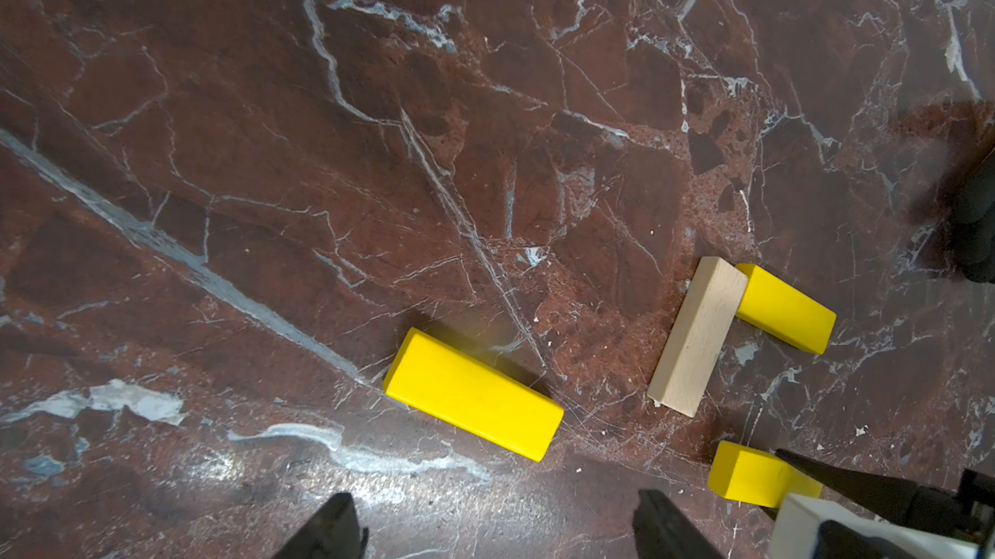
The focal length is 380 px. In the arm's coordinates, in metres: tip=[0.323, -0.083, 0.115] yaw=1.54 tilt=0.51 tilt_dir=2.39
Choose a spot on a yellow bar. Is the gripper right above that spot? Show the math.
Yellow bar: at (444, 383)
Spot straight below the gripper: (431, 393)
Gap right in the image ≈ 0.007 m
Gap up in the image ≈ 0.003 m
Image right, in the arm's axes = (cos(yaw), sin(yaw)) = (cos(1.54), sin(1.54)) = (0.031, 1.000)
Image up, in the arm's axes = (-sin(yaw), cos(yaw)) = (-1.000, 0.031)
Move = gap right * image right + gap up * image up = 0.007 * (0.031, 1.000) + 0.003 * (-1.000, 0.031) = (-0.003, 0.007) m
Target = tip + move = (0.323, -0.083) + (-0.003, 0.007) = (0.320, -0.076) m
Length of the move = sqrt((-0.003)^2 + 0.007^2) = 0.008 m
Lined up (within 0.02 m)? 0.008 < 0.02, so yes
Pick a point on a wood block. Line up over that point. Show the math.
Wood block: at (717, 288)
Spot straight below the gripper: (431, 393)
Gap right in the image ≈ 0.174 m
Gap up in the image ≈ 0.040 m
Image right, in the arm's axes = (cos(yaw), sin(yaw)) = (cos(1.54), sin(1.54)) = (0.031, 1.000)
Image up, in the arm's axes = (-sin(yaw), cos(yaw)) = (-1.000, 0.031)
Move = gap right * image right + gap up * image up = 0.174 * (0.031, 1.000) + 0.040 * (-1.000, 0.031) = (-0.035, 0.175) m
Target = tip + move = (0.323, -0.083) + (-0.035, 0.175) = (0.288, 0.092) m
Length of the move = sqrt((-0.035)^2 + 0.175^2) = 0.178 m
Lined up before moving (within 0.02 m)? 0.178 >= 0.02, so no
